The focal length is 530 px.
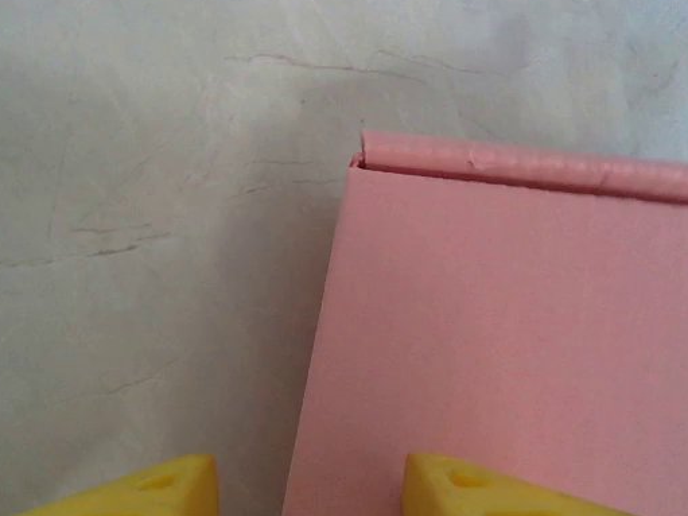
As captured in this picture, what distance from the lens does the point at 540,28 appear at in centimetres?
23.2

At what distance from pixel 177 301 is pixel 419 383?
53mm

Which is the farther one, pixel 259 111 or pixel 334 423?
pixel 259 111

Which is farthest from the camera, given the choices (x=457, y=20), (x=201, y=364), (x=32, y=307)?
(x=457, y=20)

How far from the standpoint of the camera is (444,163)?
11.3cm

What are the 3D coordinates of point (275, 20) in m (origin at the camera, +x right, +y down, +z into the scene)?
(-0.018, -0.060, 0.136)

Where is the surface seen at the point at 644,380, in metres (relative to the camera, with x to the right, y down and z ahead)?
(0.059, 0.024, 0.106)

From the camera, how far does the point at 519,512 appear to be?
7.0 cm

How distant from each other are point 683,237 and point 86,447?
0.412 ft

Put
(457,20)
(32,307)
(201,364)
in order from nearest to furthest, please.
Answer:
(32,307), (201,364), (457,20)

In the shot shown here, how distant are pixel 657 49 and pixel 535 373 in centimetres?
30.5

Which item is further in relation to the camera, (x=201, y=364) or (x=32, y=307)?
(x=201, y=364)

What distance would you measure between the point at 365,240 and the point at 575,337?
0.046m

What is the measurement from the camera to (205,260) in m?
0.116

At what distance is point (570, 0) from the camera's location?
0.833ft

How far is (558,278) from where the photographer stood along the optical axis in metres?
0.109

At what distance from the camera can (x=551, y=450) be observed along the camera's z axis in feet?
0.336

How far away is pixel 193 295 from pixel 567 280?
3.07 inches

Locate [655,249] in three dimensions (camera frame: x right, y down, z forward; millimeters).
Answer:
(63, -2, 111)

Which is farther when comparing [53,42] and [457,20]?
[457,20]

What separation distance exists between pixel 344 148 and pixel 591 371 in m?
0.083

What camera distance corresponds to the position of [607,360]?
107 millimetres

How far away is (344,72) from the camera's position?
151mm
